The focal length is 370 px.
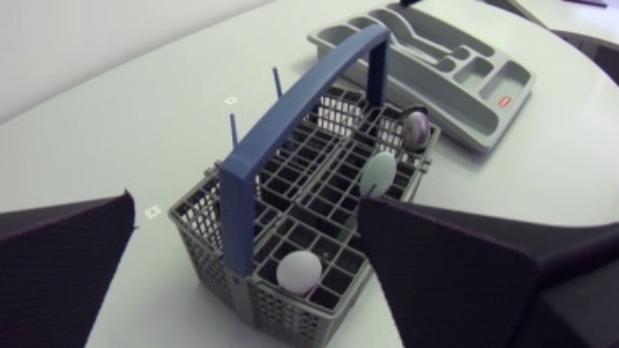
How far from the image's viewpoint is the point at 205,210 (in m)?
0.274

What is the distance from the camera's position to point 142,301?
331mm

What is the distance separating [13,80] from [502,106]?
2.836 ft

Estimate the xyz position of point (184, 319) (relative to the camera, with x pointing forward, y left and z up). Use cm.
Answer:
(32.3, 11.3, -14.5)

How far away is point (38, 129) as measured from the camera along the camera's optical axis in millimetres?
493

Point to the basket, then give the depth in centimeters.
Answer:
(299,218), 27.9 centimeters

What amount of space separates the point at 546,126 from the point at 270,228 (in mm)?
530

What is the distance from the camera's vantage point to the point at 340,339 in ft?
1.056

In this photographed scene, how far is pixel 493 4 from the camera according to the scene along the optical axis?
118.9cm

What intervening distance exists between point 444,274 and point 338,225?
0.195 meters

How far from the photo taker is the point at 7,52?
17.69 inches

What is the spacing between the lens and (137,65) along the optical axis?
2.079 ft

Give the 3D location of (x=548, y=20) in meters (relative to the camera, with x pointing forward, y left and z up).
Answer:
(0.886, -0.757, 0.413)

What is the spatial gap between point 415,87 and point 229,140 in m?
0.318

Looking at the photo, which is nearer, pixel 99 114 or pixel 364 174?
pixel 364 174

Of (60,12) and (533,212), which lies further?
(60,12)

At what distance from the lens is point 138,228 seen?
39.0 centimetres

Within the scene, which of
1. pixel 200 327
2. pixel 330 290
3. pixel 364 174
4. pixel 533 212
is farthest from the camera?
pixel 533 212
